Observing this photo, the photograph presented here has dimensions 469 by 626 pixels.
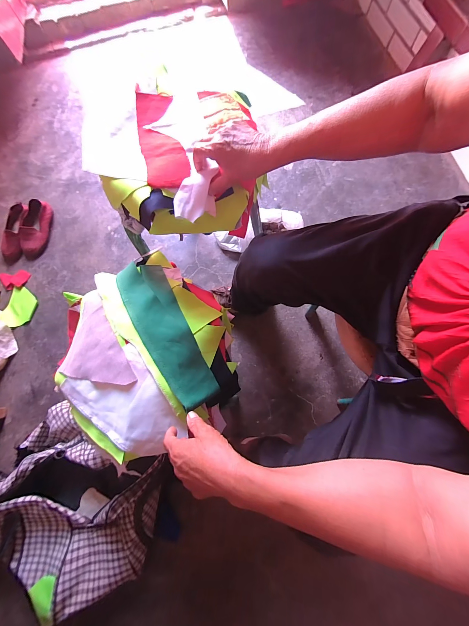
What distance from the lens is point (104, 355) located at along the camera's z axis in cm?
43.3

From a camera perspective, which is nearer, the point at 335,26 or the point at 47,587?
the point at 47,587

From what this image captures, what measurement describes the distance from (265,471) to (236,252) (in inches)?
27.83

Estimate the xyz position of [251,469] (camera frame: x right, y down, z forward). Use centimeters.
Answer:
(1.9, 17.2, 26.8)

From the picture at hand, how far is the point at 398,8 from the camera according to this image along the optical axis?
0.995m

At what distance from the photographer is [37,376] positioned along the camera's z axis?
77.0 cm

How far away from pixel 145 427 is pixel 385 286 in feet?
1.453

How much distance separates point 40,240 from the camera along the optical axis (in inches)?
35.25

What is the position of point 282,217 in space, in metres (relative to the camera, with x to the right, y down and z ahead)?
(0.163, -0.323, 0.819)

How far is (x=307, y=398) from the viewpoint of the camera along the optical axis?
2.318 feet

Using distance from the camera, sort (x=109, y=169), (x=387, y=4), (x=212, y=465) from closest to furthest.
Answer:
(x=212, y=465) → (x=109, y=169) → (x=387, y=4)

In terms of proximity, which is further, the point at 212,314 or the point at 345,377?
the point at 345,377

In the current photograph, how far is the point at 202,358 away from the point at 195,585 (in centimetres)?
62.6

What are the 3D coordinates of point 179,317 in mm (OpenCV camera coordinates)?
(-104, 9, 458)

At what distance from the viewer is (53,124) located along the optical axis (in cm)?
110.3

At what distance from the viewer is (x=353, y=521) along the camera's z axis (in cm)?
23.2

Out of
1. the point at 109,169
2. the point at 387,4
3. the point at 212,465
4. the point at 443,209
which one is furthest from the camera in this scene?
the point at 387,4

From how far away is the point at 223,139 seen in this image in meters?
0.348

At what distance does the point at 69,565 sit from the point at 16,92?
1.868 m

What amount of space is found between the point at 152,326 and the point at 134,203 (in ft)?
0.698

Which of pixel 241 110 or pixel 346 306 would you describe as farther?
pixel 241 110

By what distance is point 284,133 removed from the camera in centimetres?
34.0

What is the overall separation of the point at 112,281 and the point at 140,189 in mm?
199
